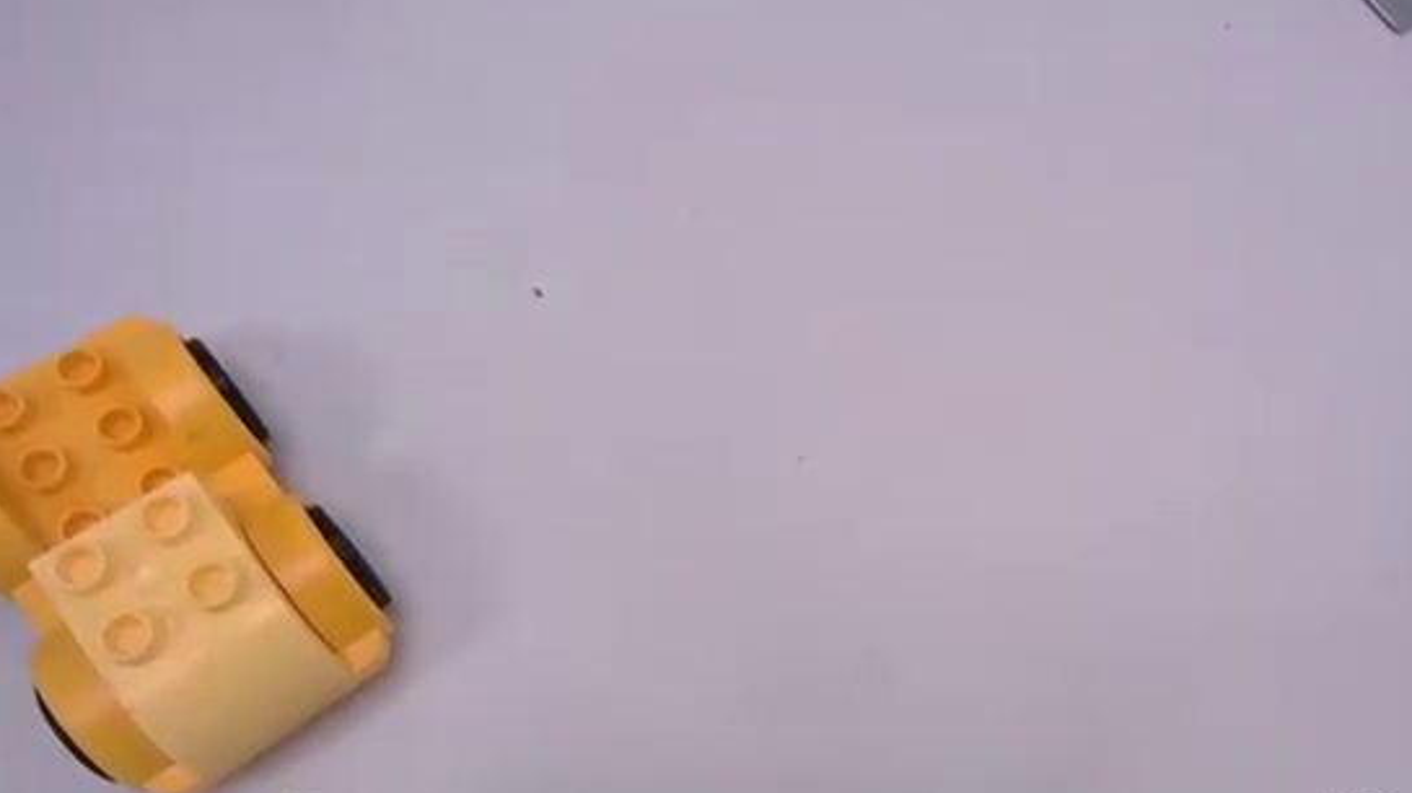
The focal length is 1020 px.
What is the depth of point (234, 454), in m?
0.21
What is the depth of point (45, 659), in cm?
18.7
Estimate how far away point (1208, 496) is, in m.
0.28
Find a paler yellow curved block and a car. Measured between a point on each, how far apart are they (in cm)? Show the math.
Paler yellow curved block: pixel (211, 636), depth ≈ 18.6 cm
Car: pixel (146, 491), depth ≈ 20.6 cm
Offset in the image plane ≈ 3.7 cm
Depth offset = 20.6 − 18.6 = 2.0 cm
Distance = √(offset in the image plane² + depth offset²) = √(3.7² + 2.0²) = 4.2 cm
